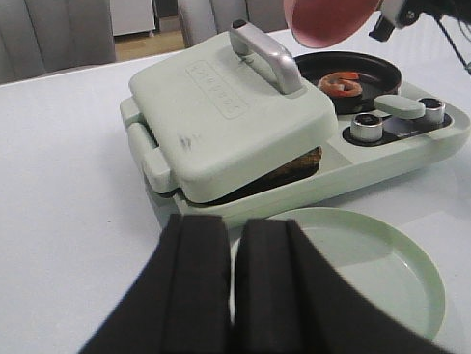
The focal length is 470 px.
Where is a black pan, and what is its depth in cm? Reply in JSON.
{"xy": [378, 75], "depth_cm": 65.1}
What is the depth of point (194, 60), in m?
0.58
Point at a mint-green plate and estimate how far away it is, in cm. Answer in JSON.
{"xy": [372, 254], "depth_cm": 44.5}
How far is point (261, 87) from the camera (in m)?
0.49
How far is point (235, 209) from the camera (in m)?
0.45
